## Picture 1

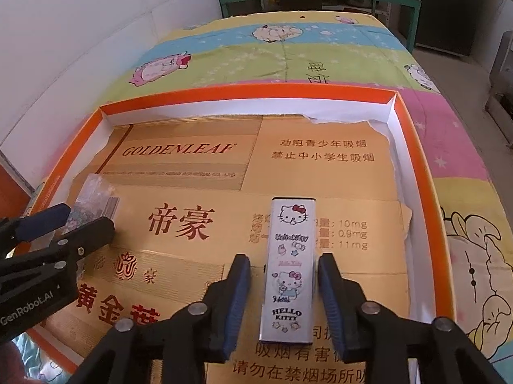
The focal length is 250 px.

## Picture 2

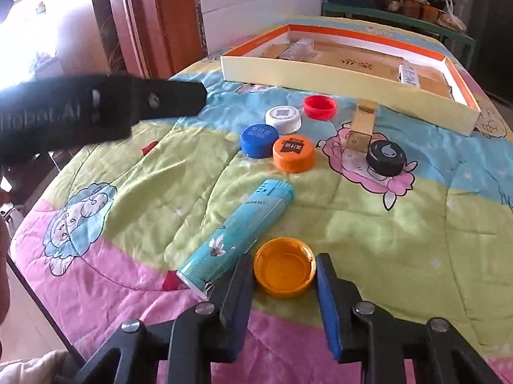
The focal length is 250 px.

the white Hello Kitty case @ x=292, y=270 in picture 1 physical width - 0.024 m.
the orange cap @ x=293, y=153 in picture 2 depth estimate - 0.168 m.
